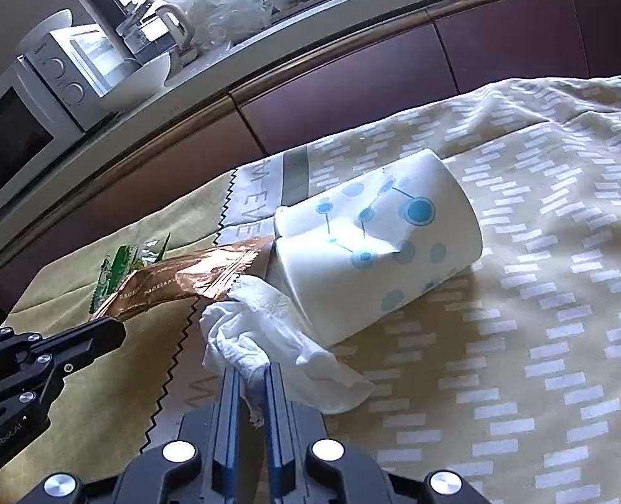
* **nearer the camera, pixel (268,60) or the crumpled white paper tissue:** The crumpled white paper tissue
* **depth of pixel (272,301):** 14.4 centimeters
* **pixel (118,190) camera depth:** 58.2 centimeters
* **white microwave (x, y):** (15,141)
